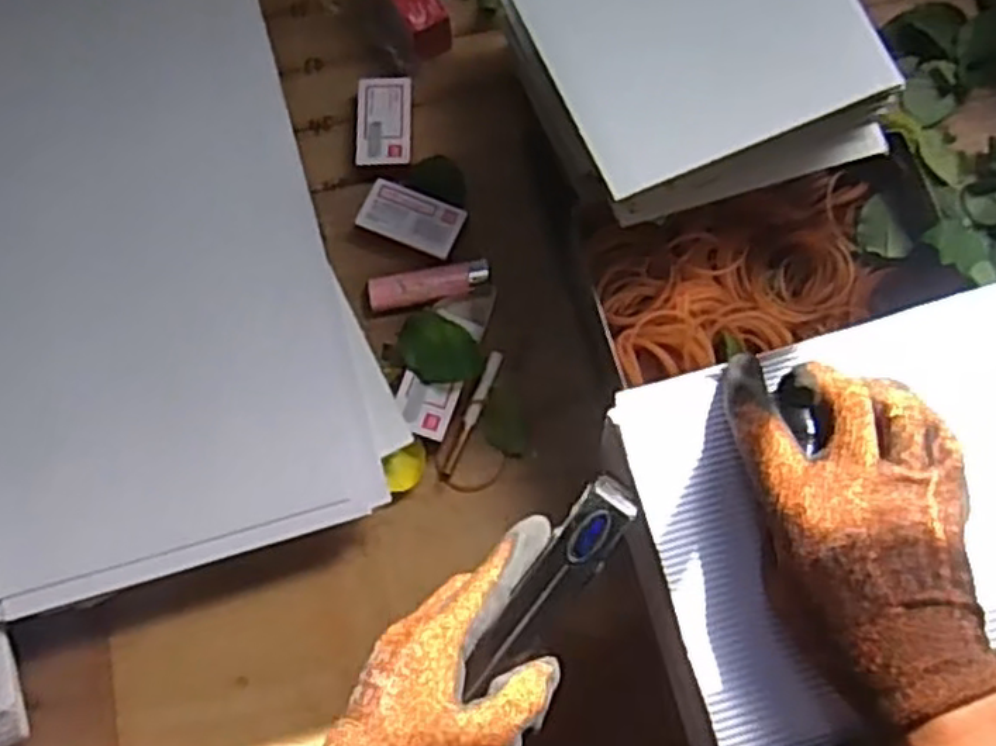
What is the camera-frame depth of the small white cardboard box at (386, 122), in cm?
64.2
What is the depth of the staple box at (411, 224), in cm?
62.1
